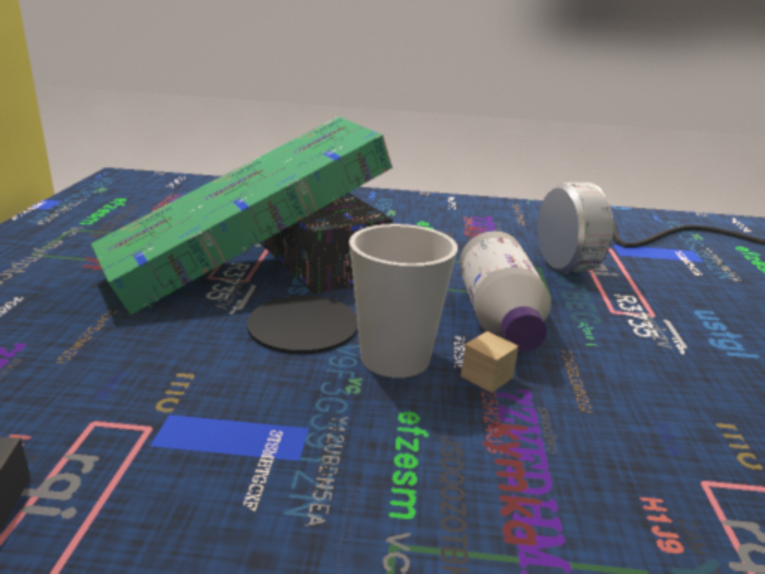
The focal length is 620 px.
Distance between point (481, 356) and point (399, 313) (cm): 6.5 cm
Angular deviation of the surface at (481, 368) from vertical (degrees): 0 degrees
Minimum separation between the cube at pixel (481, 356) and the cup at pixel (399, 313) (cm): 2.2 cm
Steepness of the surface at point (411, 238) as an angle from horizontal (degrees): 83 degrees
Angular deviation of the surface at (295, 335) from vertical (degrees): 90 degrees
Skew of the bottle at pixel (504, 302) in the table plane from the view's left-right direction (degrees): 88 degrees
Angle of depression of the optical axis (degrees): 26 degrees
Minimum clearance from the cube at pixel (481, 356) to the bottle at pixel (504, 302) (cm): 0.5 cm
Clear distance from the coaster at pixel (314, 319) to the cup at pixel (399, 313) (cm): 1.4 cm
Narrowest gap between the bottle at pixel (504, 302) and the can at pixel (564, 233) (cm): 5.3 cm
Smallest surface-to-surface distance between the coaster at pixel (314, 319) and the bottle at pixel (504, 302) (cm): 9.1 cm
